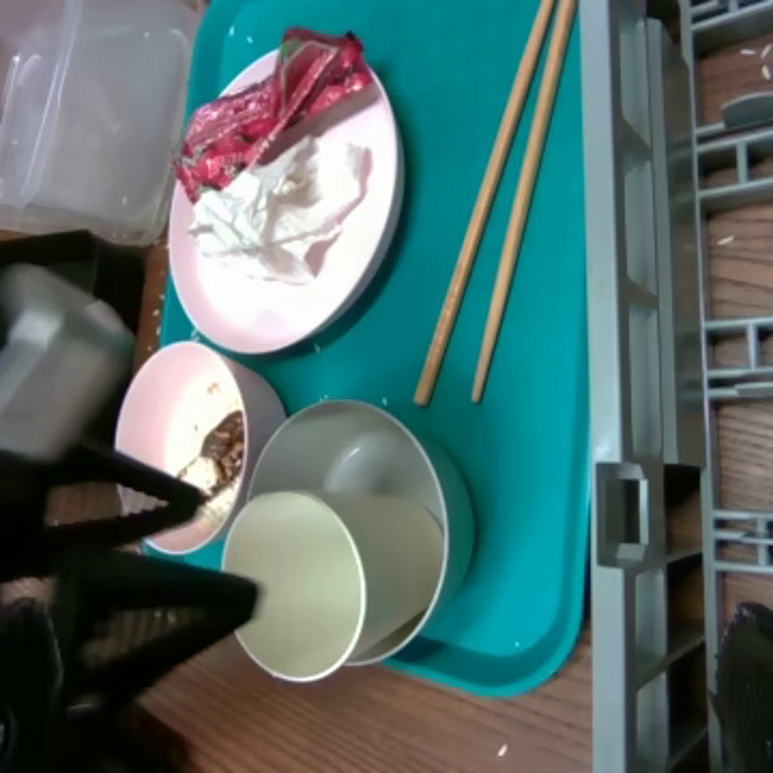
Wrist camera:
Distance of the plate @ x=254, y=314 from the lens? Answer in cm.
around 42.5cm
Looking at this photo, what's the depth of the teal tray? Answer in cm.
around 37.1cm
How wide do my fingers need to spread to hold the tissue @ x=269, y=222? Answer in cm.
around 7.8cm
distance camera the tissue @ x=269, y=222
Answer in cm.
around 38.4cm
